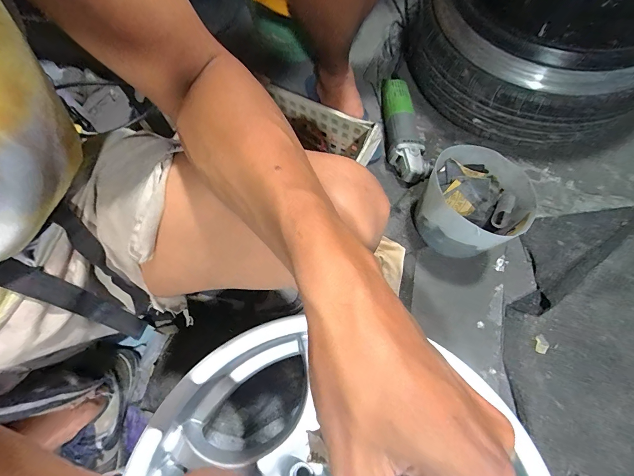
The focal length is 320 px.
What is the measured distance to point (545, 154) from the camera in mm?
692

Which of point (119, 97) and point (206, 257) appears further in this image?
point (119, 97)

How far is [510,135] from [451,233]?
304 mm

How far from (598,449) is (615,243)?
0.36m

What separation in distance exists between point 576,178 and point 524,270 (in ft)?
0.81

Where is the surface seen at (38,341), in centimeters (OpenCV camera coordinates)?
(-26.3, 9.8, 30.0)

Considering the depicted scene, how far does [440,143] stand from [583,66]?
27.9 centimetres

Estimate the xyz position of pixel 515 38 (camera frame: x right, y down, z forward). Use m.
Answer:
(0.346, -0.348, 0.552)

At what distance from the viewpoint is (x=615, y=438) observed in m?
0.50

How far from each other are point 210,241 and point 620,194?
2.688 feet

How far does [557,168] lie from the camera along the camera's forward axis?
2.249 feet

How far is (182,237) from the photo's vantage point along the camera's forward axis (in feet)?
0.96

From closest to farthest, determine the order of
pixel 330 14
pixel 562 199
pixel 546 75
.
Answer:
1. pixel 330 14
2. pixel 546 75
3. pixel 562 199

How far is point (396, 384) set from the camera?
0.412ft

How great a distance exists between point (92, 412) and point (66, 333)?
25.5 cm

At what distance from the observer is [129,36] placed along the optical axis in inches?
8.01

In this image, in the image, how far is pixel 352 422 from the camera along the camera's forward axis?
5.02 inches

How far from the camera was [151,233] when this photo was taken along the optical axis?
0.29 meters

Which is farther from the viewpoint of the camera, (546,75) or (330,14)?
(546,75)

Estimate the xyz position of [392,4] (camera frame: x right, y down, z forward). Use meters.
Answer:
(0.228, -0.709, 0.963)

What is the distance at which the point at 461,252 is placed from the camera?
0.58 m

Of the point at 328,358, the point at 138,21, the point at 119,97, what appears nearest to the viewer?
the point at 328,358

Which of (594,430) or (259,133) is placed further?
(594,430)
